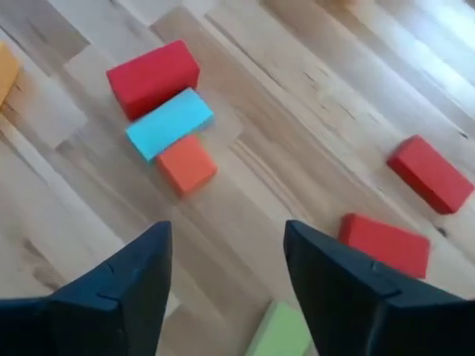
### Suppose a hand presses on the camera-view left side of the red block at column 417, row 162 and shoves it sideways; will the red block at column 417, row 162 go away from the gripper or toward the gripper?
Away from the gripper.

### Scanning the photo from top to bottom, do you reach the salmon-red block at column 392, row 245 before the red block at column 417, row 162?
No.

